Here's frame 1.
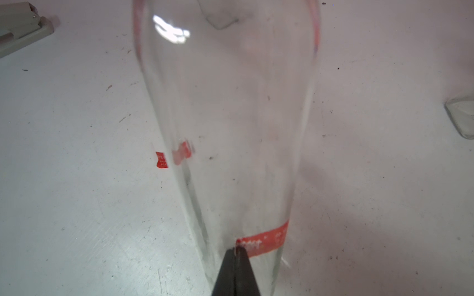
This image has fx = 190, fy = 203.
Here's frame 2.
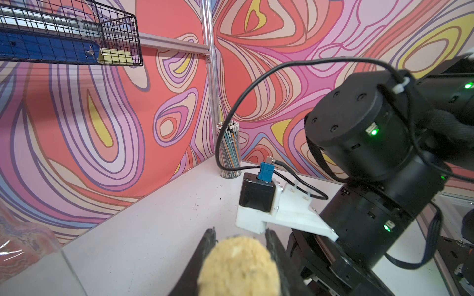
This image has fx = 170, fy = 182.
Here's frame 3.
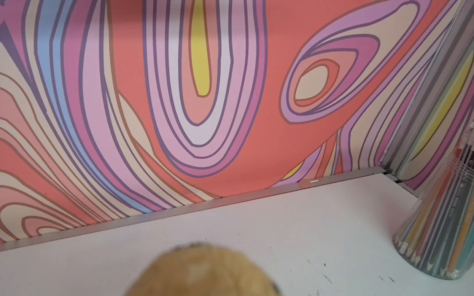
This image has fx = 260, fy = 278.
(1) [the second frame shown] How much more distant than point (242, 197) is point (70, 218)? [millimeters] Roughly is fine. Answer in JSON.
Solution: {"estimate_mm": 265}
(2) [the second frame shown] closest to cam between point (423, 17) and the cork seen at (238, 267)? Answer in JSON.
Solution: {"estimate": "cork seen at (238, 267)"}
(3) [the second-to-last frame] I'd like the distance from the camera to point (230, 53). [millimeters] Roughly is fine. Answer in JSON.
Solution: {"estimate_mm": 707}
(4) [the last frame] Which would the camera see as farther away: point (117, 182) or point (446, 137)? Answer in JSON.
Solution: {"estimate": "point (446, 137)"}
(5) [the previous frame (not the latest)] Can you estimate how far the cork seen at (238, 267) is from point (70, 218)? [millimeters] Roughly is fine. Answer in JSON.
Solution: {"estimate_mm": 574}
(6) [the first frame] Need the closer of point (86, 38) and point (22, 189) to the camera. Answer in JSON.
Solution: {"estimate": "point (22, 189)"}
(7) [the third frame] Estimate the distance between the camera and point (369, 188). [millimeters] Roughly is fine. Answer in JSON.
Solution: {"estimate_mm": 551}
